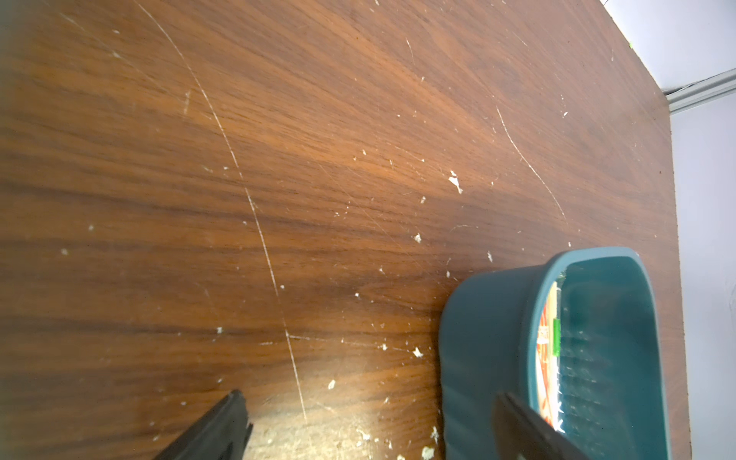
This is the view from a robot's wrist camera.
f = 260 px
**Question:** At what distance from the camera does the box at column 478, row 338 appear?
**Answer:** 12.9 centimeters.

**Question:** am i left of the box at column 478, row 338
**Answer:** Yes.

